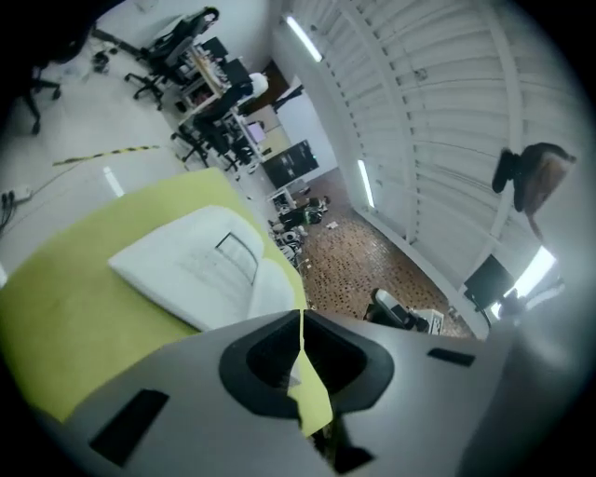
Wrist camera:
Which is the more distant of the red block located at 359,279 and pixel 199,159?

No red block in view, so I can't say.

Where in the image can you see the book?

196,265

